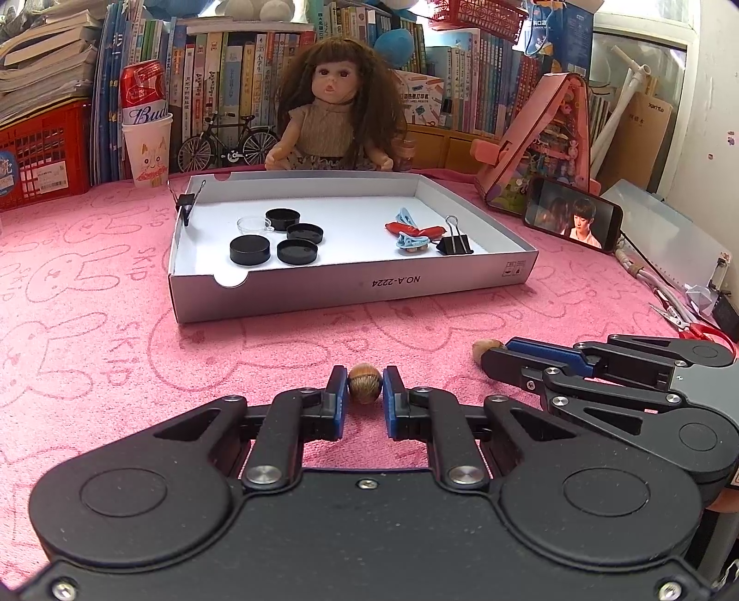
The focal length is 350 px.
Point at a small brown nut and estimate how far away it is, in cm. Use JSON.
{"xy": [365, 390], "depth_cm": 15.3}
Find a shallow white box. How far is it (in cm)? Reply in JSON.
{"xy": [351, 286], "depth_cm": 22.4}
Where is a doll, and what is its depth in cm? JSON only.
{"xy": [337, 111], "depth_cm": 43.4}
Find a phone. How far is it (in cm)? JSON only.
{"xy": [572, 219], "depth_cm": 44.0}
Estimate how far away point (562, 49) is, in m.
0.554
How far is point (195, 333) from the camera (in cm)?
18.8
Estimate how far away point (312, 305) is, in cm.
22.2
